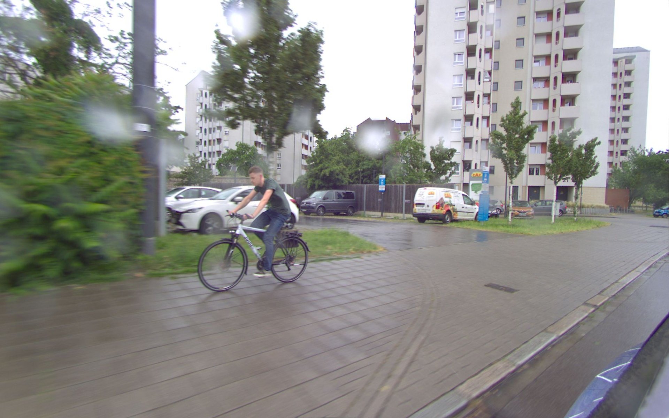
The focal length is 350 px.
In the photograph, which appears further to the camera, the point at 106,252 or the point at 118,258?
the point at 118,258

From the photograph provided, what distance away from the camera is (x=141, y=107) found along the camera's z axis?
5883 mm

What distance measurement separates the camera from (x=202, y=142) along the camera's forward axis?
256 ft

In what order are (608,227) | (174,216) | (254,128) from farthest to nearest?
(608,227)
(174,216)
(254,128)

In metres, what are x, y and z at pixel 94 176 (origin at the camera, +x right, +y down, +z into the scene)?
(-3.32, -0.39, 4.88)

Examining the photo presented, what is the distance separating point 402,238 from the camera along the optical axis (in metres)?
10.6

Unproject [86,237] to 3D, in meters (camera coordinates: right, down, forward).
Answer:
(-3.24, 0.41, 4.60)

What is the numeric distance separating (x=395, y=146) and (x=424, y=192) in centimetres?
2684

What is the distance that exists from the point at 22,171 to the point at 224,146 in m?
76.6

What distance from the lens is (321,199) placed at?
83.0ft

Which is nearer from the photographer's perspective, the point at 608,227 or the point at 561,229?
the point at 561,229

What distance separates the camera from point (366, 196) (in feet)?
92.4

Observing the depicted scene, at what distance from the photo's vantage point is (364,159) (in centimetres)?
4639

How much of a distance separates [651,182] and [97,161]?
79.0 metres

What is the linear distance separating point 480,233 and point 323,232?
20.8 feet

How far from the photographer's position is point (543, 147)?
43.8m

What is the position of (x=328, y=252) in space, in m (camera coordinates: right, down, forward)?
(-0.03, 1.02, 7.79)

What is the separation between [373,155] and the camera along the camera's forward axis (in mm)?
44070

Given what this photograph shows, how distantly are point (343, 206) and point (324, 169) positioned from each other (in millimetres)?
4495

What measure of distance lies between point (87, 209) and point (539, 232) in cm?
1541

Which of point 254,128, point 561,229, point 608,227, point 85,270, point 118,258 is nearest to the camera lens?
point 85,270

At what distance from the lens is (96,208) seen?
4490mm

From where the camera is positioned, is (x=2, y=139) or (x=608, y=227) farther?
(x=608, y=227)
